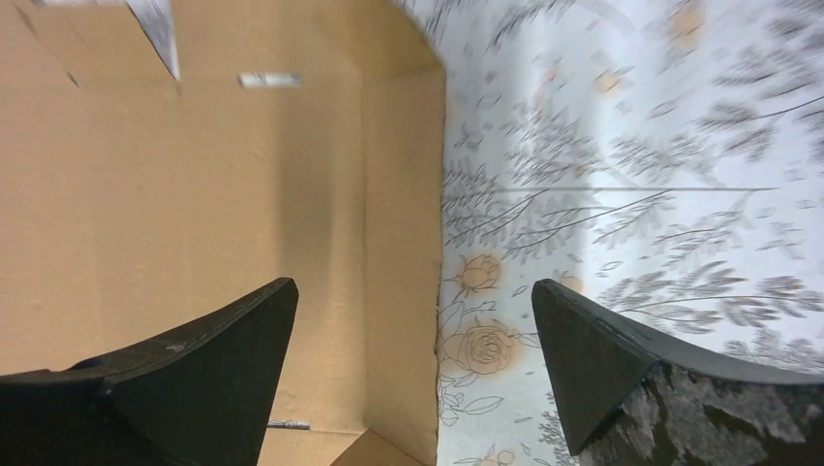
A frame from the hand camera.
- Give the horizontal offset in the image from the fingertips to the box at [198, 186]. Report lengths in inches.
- Left by 4.2 inches
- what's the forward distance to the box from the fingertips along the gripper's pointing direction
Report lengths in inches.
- 2.8 inches
